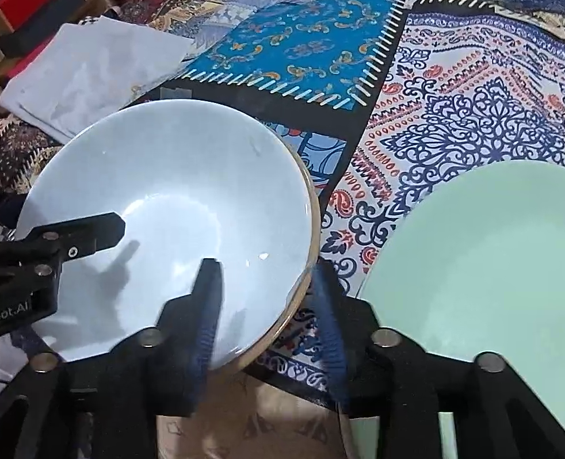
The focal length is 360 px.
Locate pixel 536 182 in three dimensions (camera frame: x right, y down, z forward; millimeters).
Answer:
(134, -20, 151)

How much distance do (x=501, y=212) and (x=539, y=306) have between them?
0.175 feet

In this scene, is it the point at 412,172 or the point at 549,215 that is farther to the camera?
the point at 412,172

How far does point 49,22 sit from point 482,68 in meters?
1.025

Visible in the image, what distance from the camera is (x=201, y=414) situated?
155 millimetres

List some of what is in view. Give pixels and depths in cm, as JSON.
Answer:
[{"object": "pale green plate", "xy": [521, 310], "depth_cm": 14.3}, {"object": "white bowl", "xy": [171, 218], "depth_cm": 18.2}]

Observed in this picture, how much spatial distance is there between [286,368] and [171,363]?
0.104m

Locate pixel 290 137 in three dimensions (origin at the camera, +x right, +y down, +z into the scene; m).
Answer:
(0.006, -0.061, 0.234)

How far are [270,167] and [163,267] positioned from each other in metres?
0.074

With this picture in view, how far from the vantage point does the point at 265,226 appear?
0.154m

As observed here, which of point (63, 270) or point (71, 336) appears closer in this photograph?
point (71, 336)

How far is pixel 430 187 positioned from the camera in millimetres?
187

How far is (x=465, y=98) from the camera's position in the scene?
0.211 metres

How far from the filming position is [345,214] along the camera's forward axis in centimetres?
19.9

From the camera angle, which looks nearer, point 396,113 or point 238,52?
point 396,113

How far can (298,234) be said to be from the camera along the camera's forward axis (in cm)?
13.5

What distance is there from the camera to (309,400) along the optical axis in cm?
15.2

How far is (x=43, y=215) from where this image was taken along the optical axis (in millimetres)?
157
